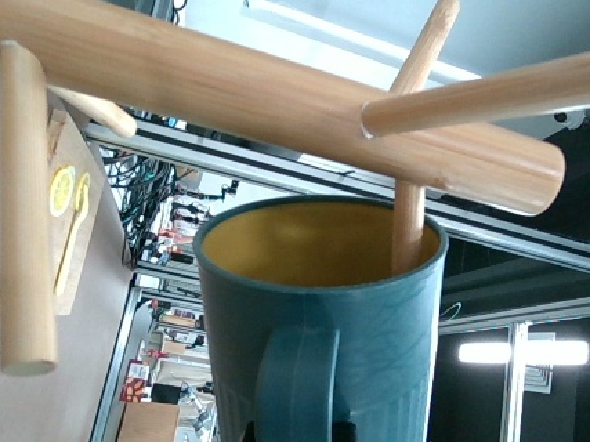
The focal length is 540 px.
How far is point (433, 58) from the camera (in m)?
0.188
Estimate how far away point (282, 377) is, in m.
0.120
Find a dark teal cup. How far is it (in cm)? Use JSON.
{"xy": [324, 339], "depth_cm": 12.8}
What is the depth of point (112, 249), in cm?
130.1
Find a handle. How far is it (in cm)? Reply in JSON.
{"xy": [296, 373], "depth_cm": 12.1}
